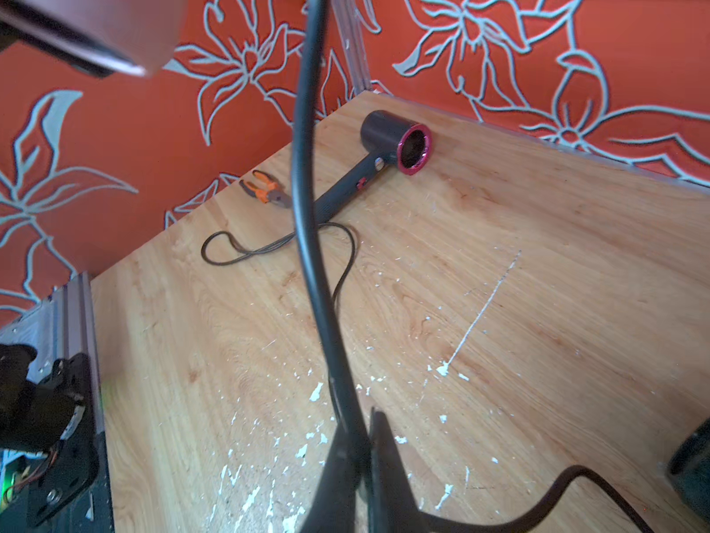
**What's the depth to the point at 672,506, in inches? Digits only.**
8.4

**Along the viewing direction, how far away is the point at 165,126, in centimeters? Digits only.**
57.7

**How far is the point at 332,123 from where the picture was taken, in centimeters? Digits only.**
68.7

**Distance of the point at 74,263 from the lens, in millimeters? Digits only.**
595

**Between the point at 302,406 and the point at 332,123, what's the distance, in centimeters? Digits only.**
57.4

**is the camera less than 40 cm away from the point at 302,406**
Yep.

